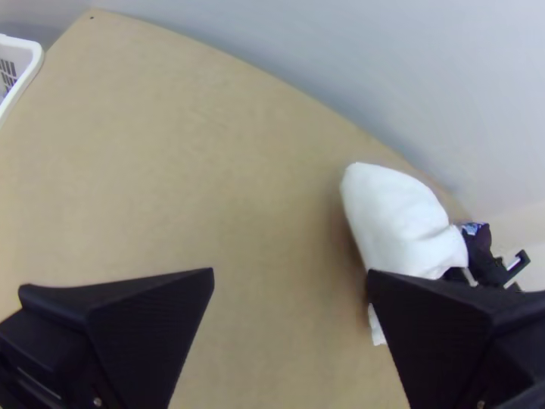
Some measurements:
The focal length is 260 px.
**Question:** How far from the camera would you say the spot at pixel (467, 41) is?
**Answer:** 27.9 cm

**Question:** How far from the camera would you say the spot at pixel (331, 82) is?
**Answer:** 44.5 cm

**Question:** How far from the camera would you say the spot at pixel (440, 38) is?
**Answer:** 29.7 cm

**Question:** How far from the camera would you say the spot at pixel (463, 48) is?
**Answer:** 29.6 cm

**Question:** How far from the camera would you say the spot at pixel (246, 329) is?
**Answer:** 29.0 cm

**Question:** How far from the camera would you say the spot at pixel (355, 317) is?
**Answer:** 37.3 cm

